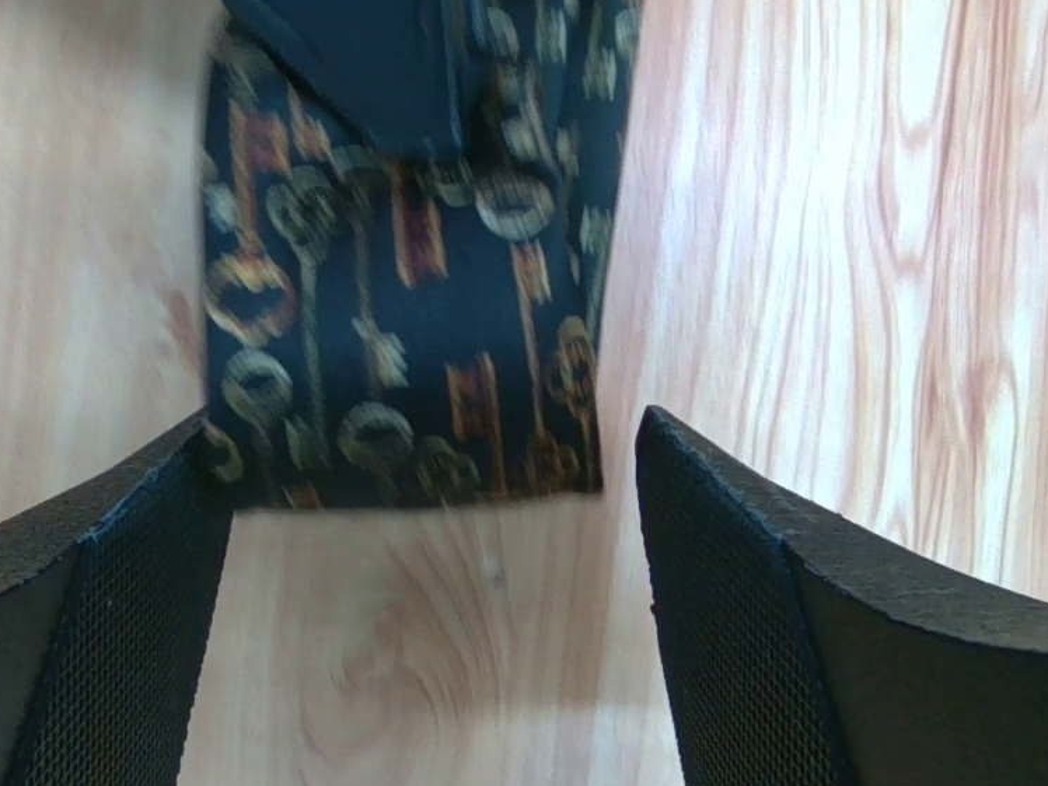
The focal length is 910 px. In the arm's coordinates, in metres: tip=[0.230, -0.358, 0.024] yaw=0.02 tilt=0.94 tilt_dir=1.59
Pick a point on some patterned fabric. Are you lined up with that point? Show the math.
Patterned fabric: at (405, 276)
Spot straight below the gripper: (435, 434)
Gap right in the image ≈ -0.005 m
Gap up in the image ≈ 0.024 m
Image right, in the arm's axes = (cos(yaw), sin(yaw)) = (cos(0.02), sin(0.02)) = (1.000, 0.020)
Image up, in the arm's axes = (-sin(yaw), cos(yaw)) = (-0.020, 1.000)
Move = gap right × image right + gap up × image up = -0.005 × (1.000, 0.020) + 0.024 × (-0.020, 1.000) = (-0.005, 0.024) m
Target = tip + move = (0.230, -0.358) + (-0.005, 0.024) = (0.225, -0.334) m
Distance to move = √((-0.005)² + 0.024²) = 0.025 m
Lined up (within 0.02 m)? 0.025 ≥ 0.02, so no
